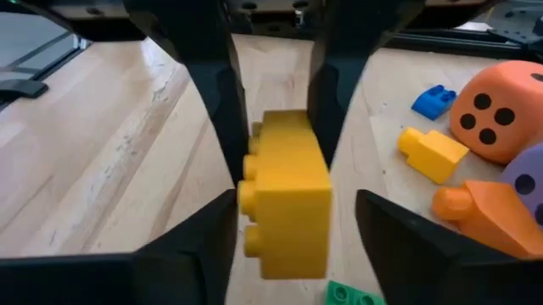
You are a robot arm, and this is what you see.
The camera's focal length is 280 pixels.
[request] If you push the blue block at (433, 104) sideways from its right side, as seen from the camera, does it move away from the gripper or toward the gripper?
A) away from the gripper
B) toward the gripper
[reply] B
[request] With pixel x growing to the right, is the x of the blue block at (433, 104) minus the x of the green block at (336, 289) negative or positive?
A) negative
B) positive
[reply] B
